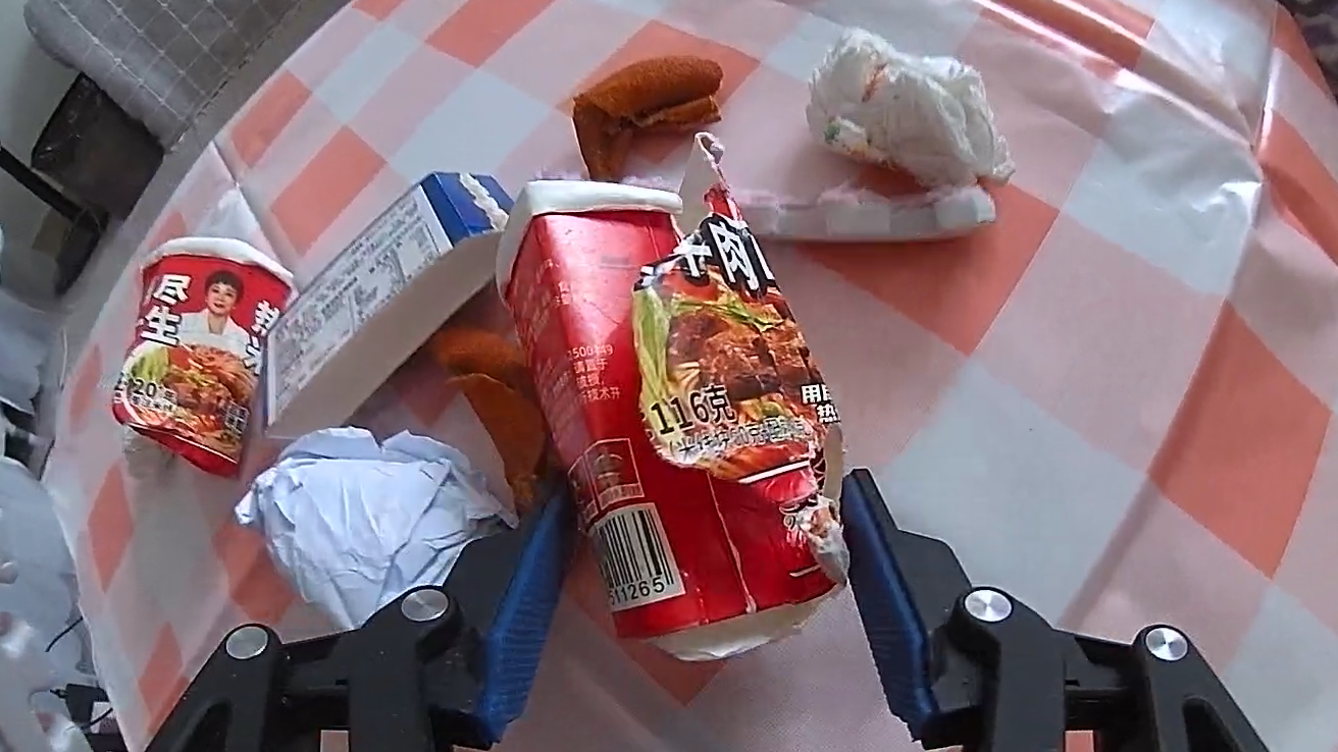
lens-to-white tissue wad seen at (x=883, y=105) distance	15.0 cm
camera-to-small printed wrapper seen at (x=685, y=398) distance	9.8 cm
the small printed wrapper seen at (x=685, y=398) span across	4.9 cm
